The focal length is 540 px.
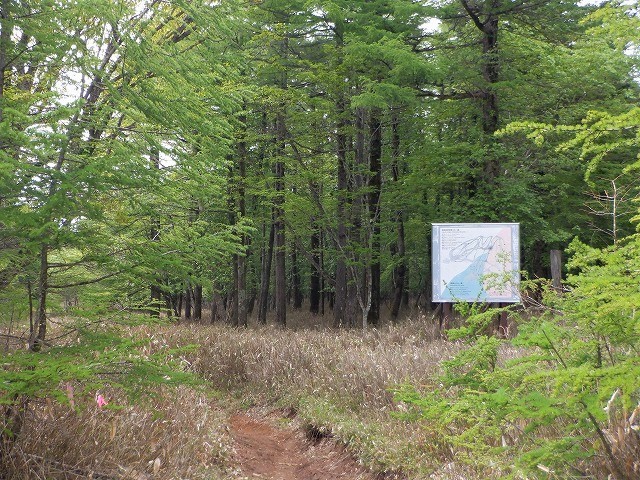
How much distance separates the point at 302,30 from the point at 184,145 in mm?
11549

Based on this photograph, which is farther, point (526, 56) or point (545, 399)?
point (526, 56)

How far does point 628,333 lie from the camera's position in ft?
11.2

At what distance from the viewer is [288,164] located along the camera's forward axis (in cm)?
1717

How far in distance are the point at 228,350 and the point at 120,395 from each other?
461 centimetres

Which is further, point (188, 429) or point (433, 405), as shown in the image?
point (188, 429)

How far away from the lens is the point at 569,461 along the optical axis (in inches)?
148

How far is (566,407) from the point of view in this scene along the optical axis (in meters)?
3.54

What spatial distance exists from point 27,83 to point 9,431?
5.75 meters

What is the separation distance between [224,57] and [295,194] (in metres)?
7.63

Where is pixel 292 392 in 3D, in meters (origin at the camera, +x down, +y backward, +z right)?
(2.55, -9.07, -0.46)

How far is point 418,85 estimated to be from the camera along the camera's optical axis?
16.2m

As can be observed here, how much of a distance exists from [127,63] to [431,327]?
8.93m

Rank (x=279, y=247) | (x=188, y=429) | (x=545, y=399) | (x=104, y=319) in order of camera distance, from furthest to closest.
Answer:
1. (x=279, y=247)
2. (x=188, y=429)
3. (x=104, y=319)
4. (x=545, y=399)

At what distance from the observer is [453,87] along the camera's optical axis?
17.0 m

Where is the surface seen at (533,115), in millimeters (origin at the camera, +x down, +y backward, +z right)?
(-3675, -16031, 6302)

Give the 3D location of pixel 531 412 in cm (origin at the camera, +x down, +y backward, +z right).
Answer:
(97, -304, 119)

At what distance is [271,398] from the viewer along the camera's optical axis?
9.44 m

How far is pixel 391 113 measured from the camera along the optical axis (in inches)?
662

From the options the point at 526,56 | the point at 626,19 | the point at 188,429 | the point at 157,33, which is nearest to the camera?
the point at 626,19

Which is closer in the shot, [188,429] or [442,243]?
[188,429]

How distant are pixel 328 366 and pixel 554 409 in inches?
266

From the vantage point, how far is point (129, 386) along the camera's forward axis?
428cm
